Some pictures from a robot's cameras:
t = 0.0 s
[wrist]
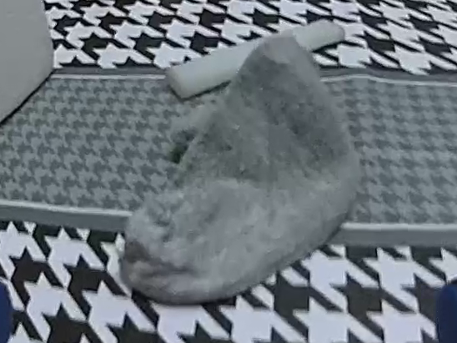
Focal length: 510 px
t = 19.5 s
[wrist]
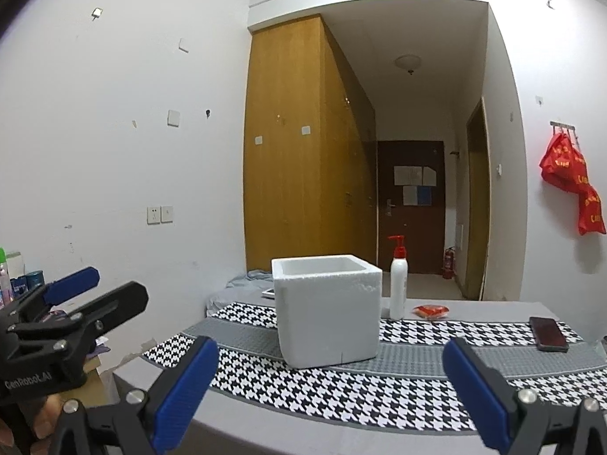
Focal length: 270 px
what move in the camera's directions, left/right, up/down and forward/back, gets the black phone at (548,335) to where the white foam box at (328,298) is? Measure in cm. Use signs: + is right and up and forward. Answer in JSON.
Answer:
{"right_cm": -48.3, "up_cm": 10.6, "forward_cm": -1.0}
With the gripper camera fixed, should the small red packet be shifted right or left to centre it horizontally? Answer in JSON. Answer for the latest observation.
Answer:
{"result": "left"}
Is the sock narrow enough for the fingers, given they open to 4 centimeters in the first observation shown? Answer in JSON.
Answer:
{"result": false}
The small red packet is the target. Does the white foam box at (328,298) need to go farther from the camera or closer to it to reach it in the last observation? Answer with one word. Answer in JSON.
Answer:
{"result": "farther"}
